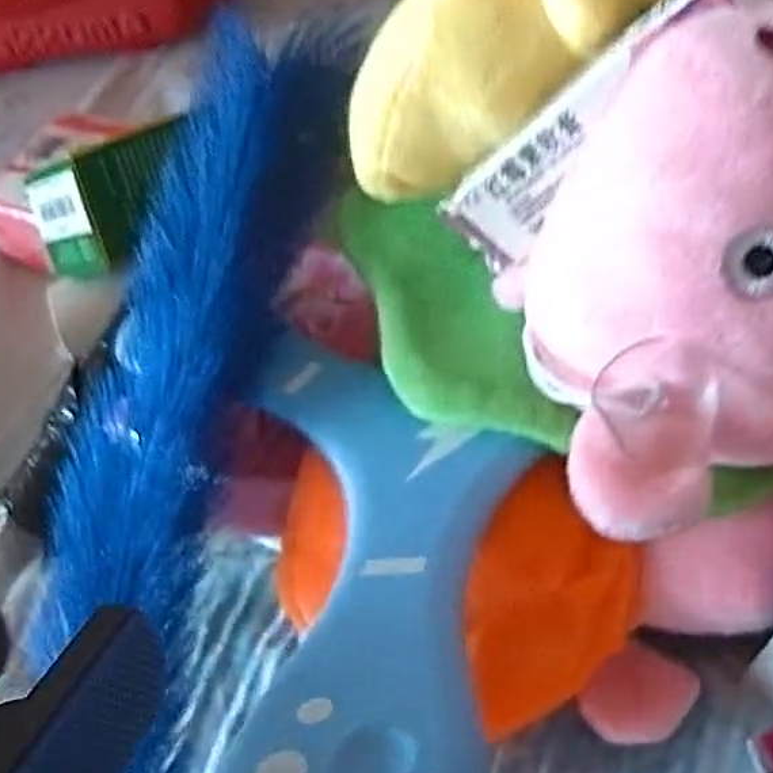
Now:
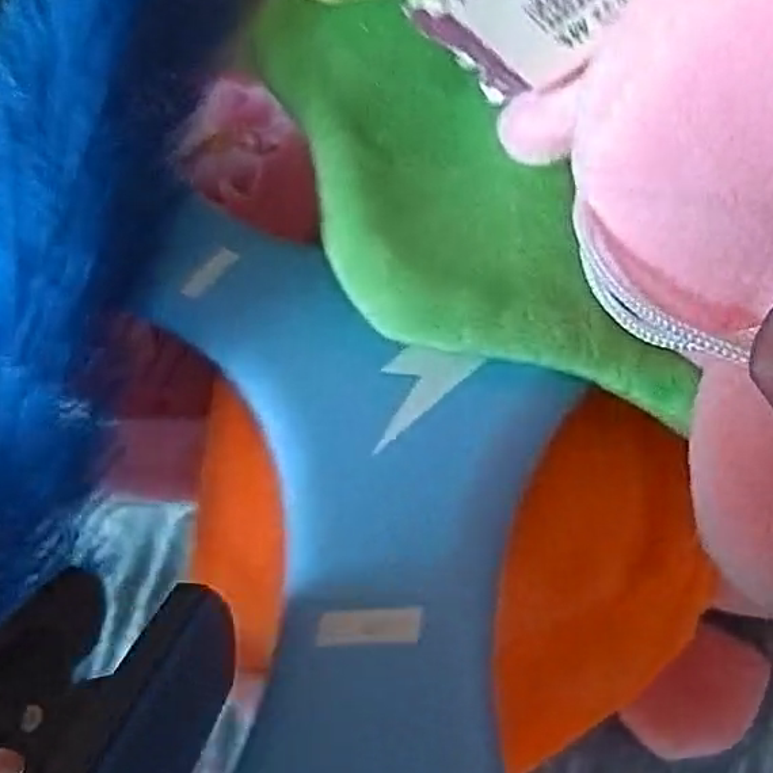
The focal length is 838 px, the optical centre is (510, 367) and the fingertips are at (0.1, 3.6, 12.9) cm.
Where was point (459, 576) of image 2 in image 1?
[453, 544]
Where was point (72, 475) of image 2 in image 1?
[189, 517]
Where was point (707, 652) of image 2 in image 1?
[644, 662]
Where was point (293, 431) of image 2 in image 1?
[355, 469]
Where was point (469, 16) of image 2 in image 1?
[475, 216]
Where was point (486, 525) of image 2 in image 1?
[472, 519]
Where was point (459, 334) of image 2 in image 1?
[462, 412]
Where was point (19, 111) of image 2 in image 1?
[174, 261]
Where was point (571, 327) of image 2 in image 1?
[531, 408]
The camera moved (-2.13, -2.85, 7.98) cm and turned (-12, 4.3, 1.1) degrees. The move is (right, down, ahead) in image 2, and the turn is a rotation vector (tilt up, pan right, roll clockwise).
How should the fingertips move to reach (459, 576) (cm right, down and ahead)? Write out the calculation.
Same point in image 1: (453, 544)
Lens distortion: small
Corrected for the turn = (453, 544) rotated by (12, -4.3, -1.1) degrees = (393, 368)
Shift in y = 368 - 576 = -208 px
Pixels from centre = 368 - 367 = 1 px
Depth = (focal length * move down - pixels from centre * move ahead) / shift = (838 * (-2.85) - 1 * 7.98) / (-208) = (-2388.3 - 7.98) / (-208) = -2396.28 / (-208) = 11.5 cm
Right of the camera = (x - centre x) * depth / focal length = (459 - 510) * 11.5 / 838 = -0.7 cm
Down from the camera = (y - centre y) * depth / focal length = (576 - 367) * 11.5 / 838 = 2.9 cm
From the fingertips = (right, down, depth) - fingertips = (-0.7, 2.9, 11.5) - (0.1, 3.6, 12.9) = (-0.8, -0.7, -1.4) cm
Would closing now pinch that exact spot? maybe
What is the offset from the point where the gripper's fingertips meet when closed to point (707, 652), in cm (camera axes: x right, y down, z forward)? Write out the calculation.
Same point in image 1: (644, 662)
Lens distortion: significant, but it mostly cancels in the depth
Corrected for the turn = (644, 662) rotated by (12, -4.3, -1.1) degrees = (579, 472)
Shift in y = 472 - 652 = -180 px
Pixels from centre = 472 - 367 = 105 px
Depth = (focal length * move down - pixels from centre * move ahead) / shift = (838 * (-2.85) - 105 * 7.98) / (-180) = (-2388.3 - 837.9) / (-180) = -3226.2 / (-180) = 17.9 cm
Right of the camera ≈ 4.5 cm
Down from the camera ≈ 6.5 cm
From the fingertips = (right, down, depth) - fingertips = (4.5, 6.5, 17.9) - (0.1, 3.6, 12.9) = (4.4, 2.9, 5.0) cm
Would closing now pinch that exact spot? no
